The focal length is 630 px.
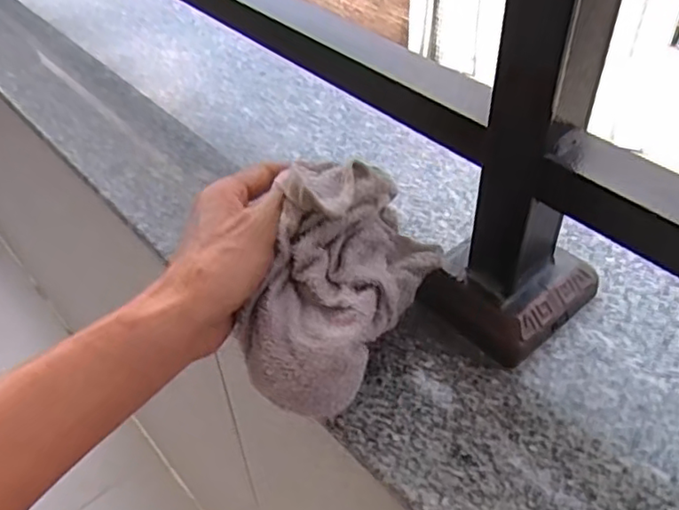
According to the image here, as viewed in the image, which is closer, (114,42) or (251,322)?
(251,322)

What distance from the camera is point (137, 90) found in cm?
69.8

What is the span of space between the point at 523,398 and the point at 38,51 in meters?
0.704

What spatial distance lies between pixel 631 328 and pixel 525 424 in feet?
0.369

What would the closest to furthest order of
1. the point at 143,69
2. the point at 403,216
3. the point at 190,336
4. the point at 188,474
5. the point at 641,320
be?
1. the point at 190,336
2. the point at 641,320
3. the point at 403,216
4. the point at 143,69
5. the point at 188,474

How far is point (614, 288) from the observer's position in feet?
1.515

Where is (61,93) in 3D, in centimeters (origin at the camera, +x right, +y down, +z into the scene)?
(-30.4, -17.6, 70.2)

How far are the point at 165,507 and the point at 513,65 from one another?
1.151 metres

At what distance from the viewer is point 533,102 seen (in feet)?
1.090

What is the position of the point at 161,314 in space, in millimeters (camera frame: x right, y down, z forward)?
(-97, 33, 350)

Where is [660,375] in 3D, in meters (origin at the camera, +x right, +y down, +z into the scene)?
(0.210, 0.078, 0.408)

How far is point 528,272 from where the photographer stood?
42.4 cm

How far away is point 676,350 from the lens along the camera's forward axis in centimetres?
42.0

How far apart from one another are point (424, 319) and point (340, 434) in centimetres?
10.3

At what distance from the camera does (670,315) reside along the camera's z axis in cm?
44.1

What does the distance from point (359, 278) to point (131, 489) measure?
1019mm

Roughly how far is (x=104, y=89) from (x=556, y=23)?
0.551 m

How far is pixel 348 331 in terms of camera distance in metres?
0.359

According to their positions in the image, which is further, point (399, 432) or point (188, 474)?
point (188, 474)

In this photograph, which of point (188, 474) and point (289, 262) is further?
point (188, 474)

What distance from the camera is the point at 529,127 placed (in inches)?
13.48

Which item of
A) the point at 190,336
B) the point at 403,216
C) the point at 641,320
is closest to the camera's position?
the point at 190,336

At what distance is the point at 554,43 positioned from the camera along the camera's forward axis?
11.94 inches
